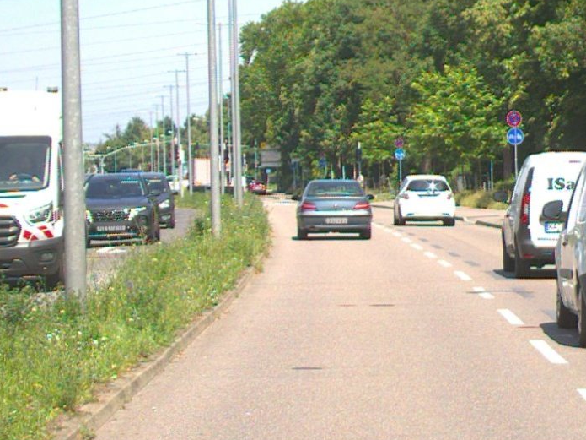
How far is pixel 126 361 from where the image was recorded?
19534 mm

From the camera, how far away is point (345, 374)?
21.8 meters

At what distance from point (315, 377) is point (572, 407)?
320cm

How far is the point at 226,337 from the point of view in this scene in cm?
2669

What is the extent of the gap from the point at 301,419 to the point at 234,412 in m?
0.66

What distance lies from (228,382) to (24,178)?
18987 mm

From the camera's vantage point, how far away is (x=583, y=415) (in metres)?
18.2

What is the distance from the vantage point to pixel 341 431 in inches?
668

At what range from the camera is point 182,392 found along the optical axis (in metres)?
20.1

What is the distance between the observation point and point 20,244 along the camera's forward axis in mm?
38294

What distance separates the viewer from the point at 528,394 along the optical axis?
1974 cm

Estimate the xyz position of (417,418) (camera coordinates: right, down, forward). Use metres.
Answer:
(0.77, 1.22, 17.95)

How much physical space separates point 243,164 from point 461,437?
34.7 metres

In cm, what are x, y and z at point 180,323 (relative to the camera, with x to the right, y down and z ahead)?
(-90, 83, 2339)

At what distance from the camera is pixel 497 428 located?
17275 mm

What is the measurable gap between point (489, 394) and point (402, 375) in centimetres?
209

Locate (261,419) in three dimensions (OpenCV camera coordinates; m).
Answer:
(-0.19, 1.23, 17.97)
